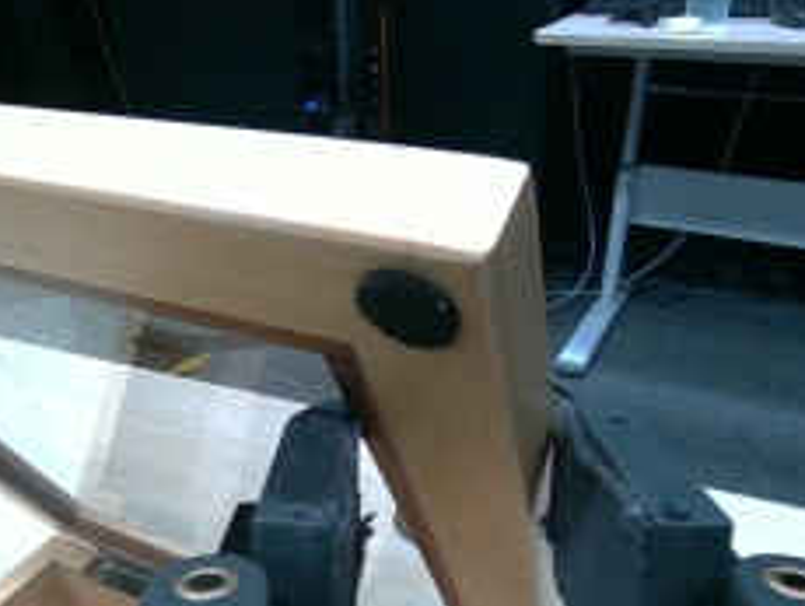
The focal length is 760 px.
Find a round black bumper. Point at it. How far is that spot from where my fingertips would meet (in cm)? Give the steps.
Where the fingertips would meet: pixel (450, 453), depth ≈ 11.2 cm
Round black bumper: pixel (411, 310), depth ≈ 7.2 cm
Ahead = object depth - fingertip depth = 7.2 - 11.2 = -4.0 cm
Right of the fingertips ≈ -0.7 cm
Down from the fingertips ≈ -1.6 cm
Distance = √(ahead² + right² + down²) = √((-4.0)² + (-0.7)² + (-1.6)²) = 4.4 cm
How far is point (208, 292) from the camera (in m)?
0.087
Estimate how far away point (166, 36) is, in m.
1.572
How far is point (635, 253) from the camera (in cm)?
209.9
